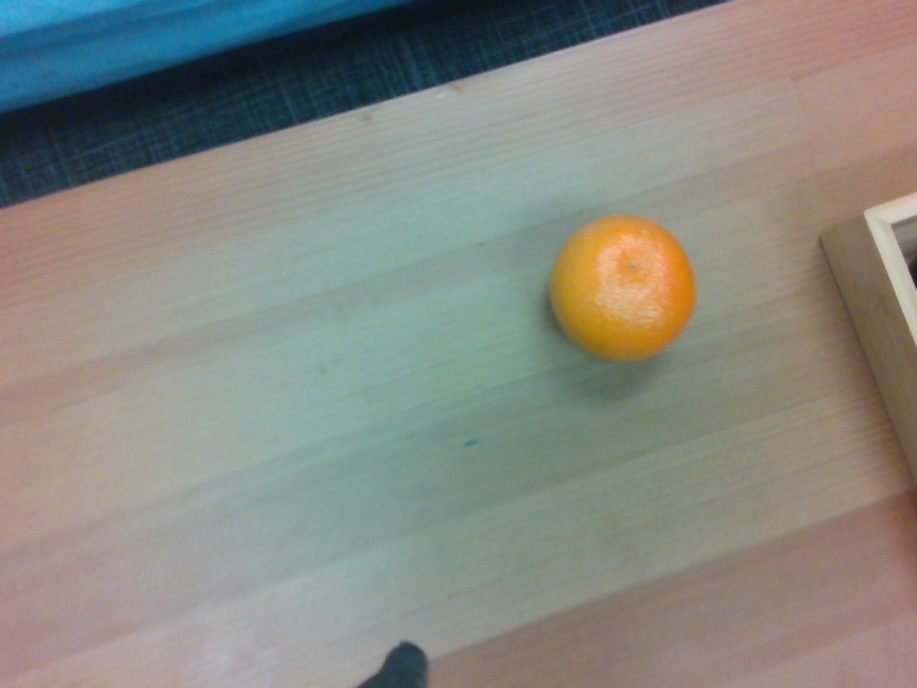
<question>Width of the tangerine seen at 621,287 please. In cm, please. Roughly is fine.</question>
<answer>5 centimetres.</answer>
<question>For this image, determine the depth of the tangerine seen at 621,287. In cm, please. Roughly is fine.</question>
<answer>30 centimetres.</answer>
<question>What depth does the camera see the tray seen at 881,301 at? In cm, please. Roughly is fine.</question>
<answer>32 centimetres.</answer>
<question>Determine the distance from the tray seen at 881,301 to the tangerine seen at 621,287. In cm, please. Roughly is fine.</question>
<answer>10 centimetres.</answer>
